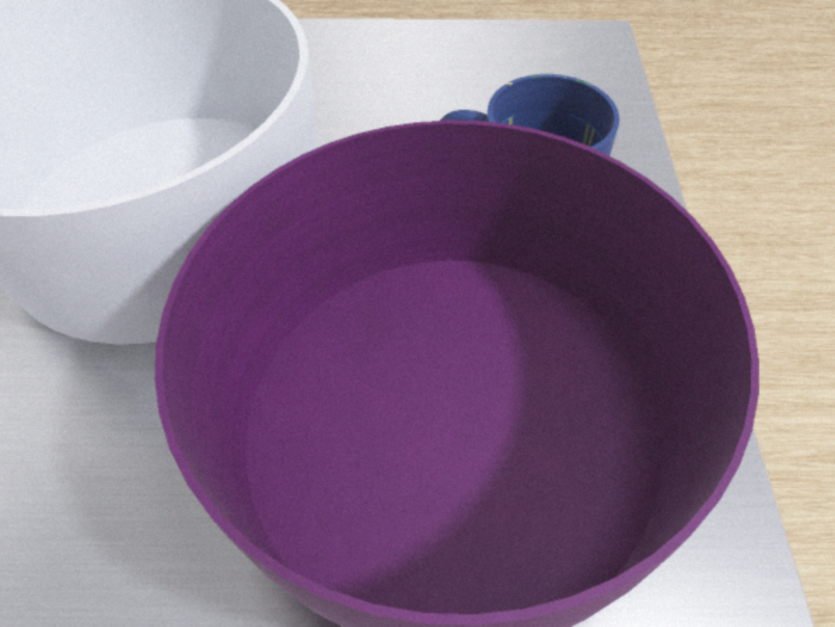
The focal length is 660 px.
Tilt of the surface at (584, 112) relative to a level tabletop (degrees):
88
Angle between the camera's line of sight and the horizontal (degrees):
54
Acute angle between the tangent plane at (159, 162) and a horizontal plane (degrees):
0
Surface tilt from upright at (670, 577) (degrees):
90
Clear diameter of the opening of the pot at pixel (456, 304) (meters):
0.227
